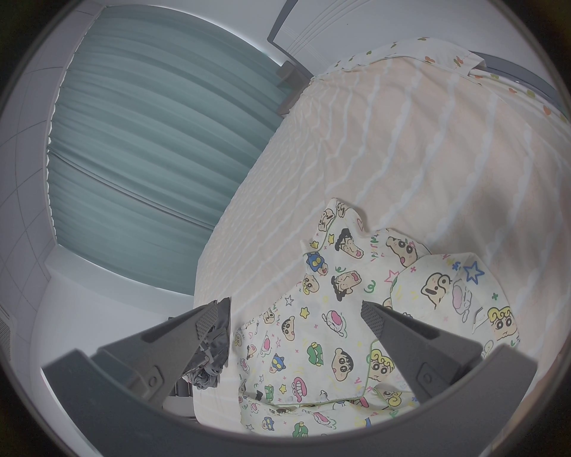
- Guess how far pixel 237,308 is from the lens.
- 52.0 centimeters.
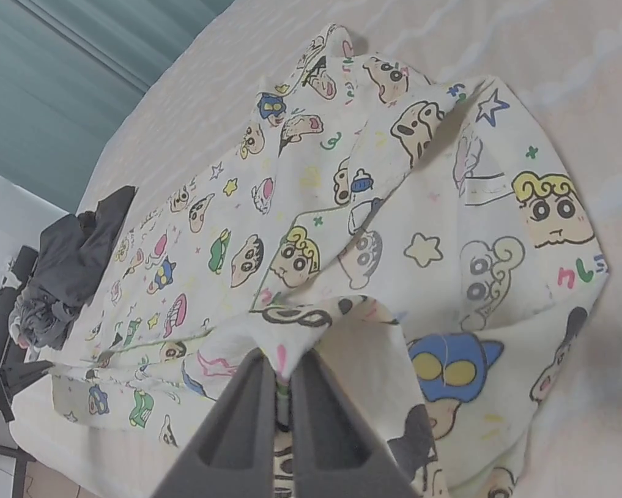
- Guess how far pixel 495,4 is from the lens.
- 18.8 centimeters.
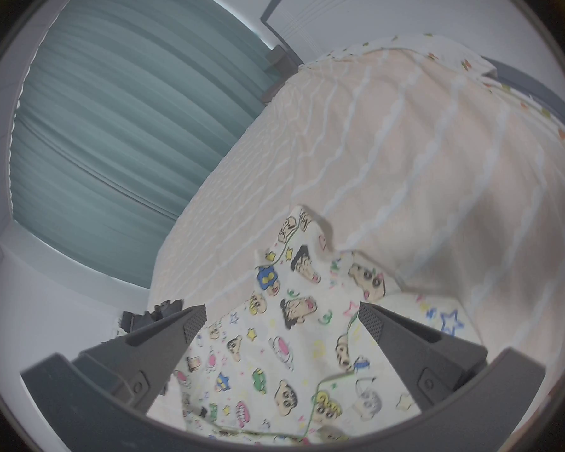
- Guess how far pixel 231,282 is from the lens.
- 36.7 centimeters.
